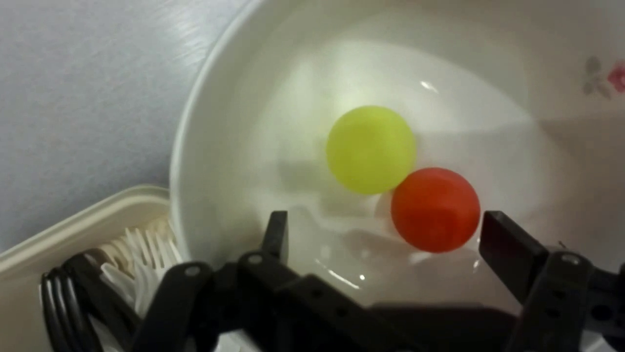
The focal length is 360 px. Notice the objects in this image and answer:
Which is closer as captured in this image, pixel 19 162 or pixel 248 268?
pixel 248 268

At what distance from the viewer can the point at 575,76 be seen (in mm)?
135

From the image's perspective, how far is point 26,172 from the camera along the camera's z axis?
0.656ft

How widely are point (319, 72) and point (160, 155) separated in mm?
98

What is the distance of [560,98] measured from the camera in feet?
0.482

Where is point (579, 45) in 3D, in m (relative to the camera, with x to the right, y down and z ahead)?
(0.093, -0.046, 0.125)

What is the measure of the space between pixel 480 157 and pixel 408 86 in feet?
0.172

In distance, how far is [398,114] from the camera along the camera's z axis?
176 millimetres

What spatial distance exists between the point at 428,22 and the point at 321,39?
46mm

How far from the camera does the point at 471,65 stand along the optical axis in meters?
0.163

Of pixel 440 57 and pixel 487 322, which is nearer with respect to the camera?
pixel 487 322

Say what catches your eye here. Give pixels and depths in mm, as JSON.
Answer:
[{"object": "red ball", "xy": [436, 210], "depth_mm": 160}, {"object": "bowl", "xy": [219, 171], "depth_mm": 149}, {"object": "tray", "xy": [19, 313], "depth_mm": 207}, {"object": "yellow ball", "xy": [368, 147], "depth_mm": 168}]

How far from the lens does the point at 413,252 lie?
193 millimetres

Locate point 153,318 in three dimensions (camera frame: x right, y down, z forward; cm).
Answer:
(-4.0, 3.5, 8.9)

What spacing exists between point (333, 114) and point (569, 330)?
0.127 metres

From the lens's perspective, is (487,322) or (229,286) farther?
(229,286)

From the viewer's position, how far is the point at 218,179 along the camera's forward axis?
148 mm

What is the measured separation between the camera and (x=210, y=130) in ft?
0.428
